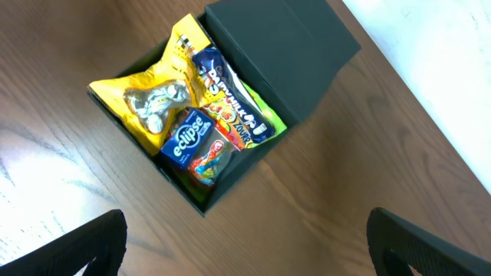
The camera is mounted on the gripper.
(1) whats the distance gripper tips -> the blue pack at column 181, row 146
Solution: 9.4 in
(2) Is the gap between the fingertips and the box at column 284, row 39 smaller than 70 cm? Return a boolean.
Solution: true
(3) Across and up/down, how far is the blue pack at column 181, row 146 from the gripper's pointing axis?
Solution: 3.2 in to the left, 2.8 in down
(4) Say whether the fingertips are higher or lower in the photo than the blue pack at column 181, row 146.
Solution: lower
